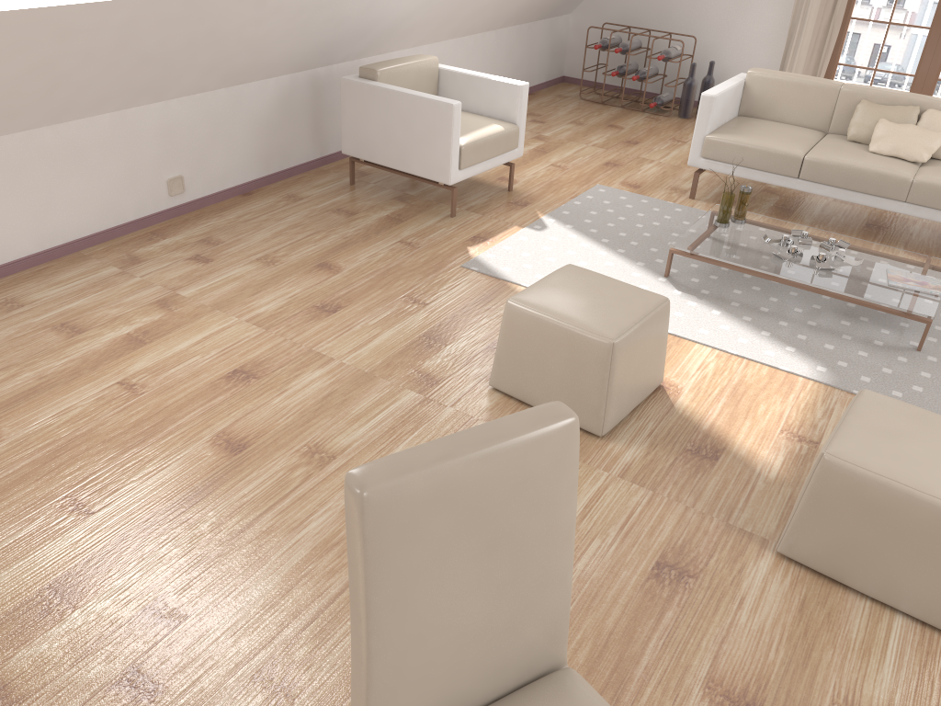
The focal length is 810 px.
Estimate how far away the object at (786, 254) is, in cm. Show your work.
Opposite edges: (780, 246), (802, 257)
Real size ≈ 11.8 cm
Size in the image = √((802 - 780)² + (257 - 246)²) = 25 px
Distance = focal length × real size / size in the image = 810 × 11.8 / 25 = 382.3 cm
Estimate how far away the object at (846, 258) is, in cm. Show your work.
Opposite edges: (831, 254), (862, 259)
Real size ≈ 15.0 cm
Size in the image = √((862 - 831)² + (259 - 254)²) = 31 px
Distance = focal length × real size / size in the image = 810 × 15.0 / 31 = 391.9 cm
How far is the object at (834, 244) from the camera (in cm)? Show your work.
Opposite edges: (821, 241), (847, 248)
Real size ≈ 13.3 cm
Size in the image = √((847 - 821)² + (248 - 241)²) = 27 px
Distance = focal length × real size / size in the image = 810 × 13.3 / 27 = 399.0 cm
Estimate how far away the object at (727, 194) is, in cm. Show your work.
Opposite edges: (733, 161), (721, 227)
Real size ≈ 33.5 cm
Size in the image = √((733 - 721)² + (227 - 161)²) = 67 px
Distance = focal length × real size / size in the image = 810 × 33.5 / 67 = 405.0 cm
